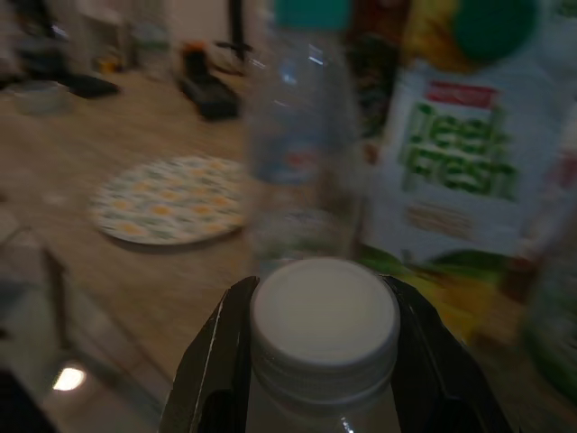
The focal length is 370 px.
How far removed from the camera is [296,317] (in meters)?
0.08

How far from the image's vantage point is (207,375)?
0.221ft

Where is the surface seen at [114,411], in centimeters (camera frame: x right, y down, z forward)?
(-39.2, 45.2, 83.3)

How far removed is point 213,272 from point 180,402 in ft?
0.91

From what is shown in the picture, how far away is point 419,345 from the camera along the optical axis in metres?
0.07

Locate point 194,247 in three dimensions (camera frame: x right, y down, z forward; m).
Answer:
(-0.094, 0.035, 0.371)

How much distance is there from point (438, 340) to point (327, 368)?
0.02 metres

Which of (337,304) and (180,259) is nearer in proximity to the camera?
(337,304)

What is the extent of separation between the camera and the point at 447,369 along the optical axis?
6.8cm

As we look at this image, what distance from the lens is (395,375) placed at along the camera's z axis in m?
0.08

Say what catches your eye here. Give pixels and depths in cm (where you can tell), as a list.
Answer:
- juice carton (460, 162)
- white-capped bottle (325, 335): 7.6 cm

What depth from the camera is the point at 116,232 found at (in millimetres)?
390

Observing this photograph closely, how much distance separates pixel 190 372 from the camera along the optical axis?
69 mm

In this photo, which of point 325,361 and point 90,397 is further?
point 90,397

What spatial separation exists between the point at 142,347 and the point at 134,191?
0.844 feet

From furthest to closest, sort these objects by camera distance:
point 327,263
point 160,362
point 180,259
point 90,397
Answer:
point 90,397 → point 180,259 → point 160,362 → point 327,263

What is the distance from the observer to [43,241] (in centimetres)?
39.0

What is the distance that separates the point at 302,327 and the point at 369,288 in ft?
0.06
